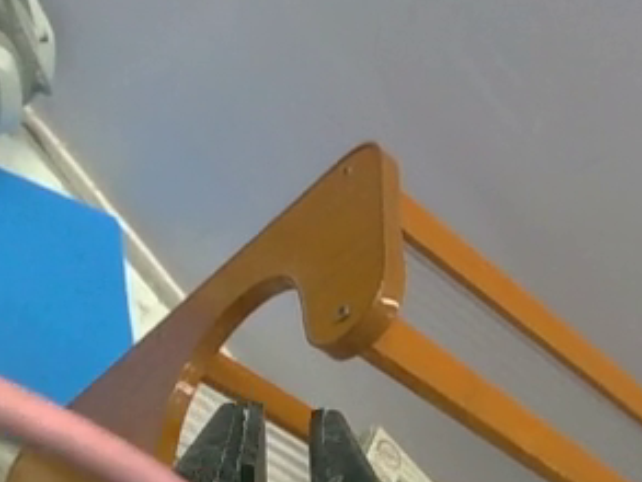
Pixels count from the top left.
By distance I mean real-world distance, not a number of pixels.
Distance, the spot at pixel (134,36) to the spot at pixel (421,246)?
=> 37.5 cm
How far does the spot at pixel (128,423) lie from the point of view of this shot?
=> 39.6 cm
Which has more distance from the camera: the spot at pixel (421,246) or the spot at pixel (496,209)?
=> the spot at pixel (496,209)
Estimate depth: the spot at pixel (134,36).
=> 66.3 cm
how far between the spot at pixel (377,110) and the spot at pixel (388,38)
=> 4.8 cm
